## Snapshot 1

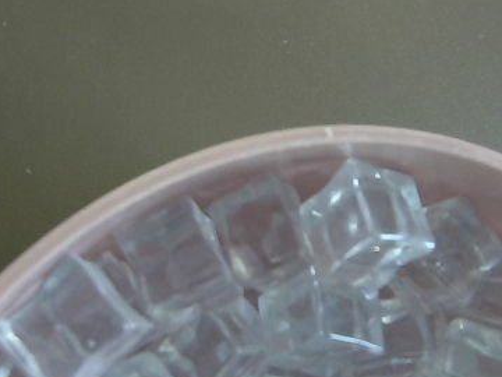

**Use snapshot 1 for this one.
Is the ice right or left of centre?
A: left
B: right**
B: right

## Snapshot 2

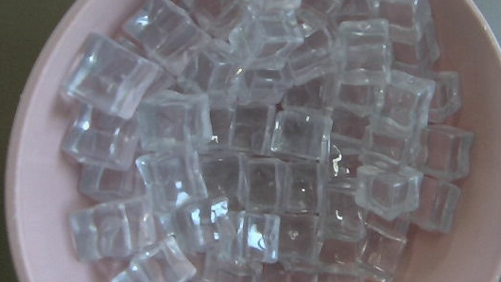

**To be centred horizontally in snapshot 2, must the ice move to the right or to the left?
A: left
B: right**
B: right

